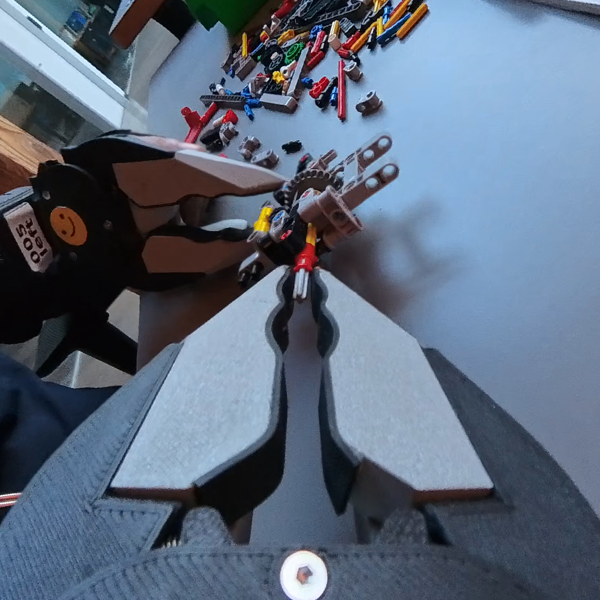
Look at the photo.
Report the depth value at pixel (548,24). I need it in mm. Answer in JSON. Answer: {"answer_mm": 182}
Work out how far pixel (30,492) is from the camera's viewpoint. I need it in mm. Answer in JSON. Answer: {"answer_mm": 63}
How far away does pixel (496,254) sit from the point where this was shot? I need it in mm. Answer in JSON. Answer: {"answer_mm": 150}
I want to know how far pixel (548,9) is from the camera. I need it in mm. Answer in JSON. Answer: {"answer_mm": 187}
Work out how far pixel (448,112) is from the camera's viewpoint. I need it in mm. Answer in JSON. Answer: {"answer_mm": 200}
How far from pixel (508,501) is pixel (448,112)? I need it in mm. Answer in JSON. Answer: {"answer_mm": 193}
